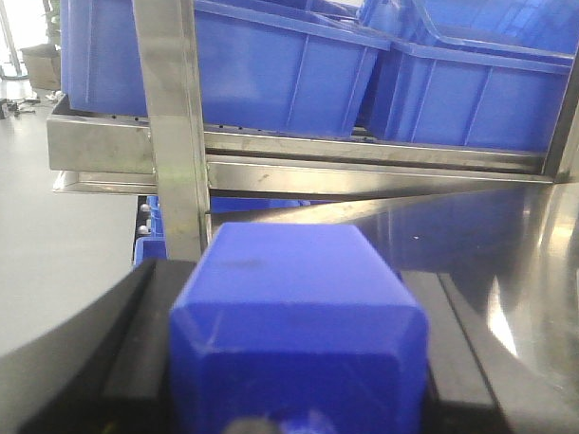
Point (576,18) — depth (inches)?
Approximately 35.9 in
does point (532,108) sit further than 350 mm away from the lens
Yes
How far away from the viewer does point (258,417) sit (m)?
Approximately 0.073 m
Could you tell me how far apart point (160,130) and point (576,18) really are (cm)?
Approximately 84.3 cm
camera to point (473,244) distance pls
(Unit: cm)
Approximately 58.7 cm
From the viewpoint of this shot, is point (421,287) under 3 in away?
No
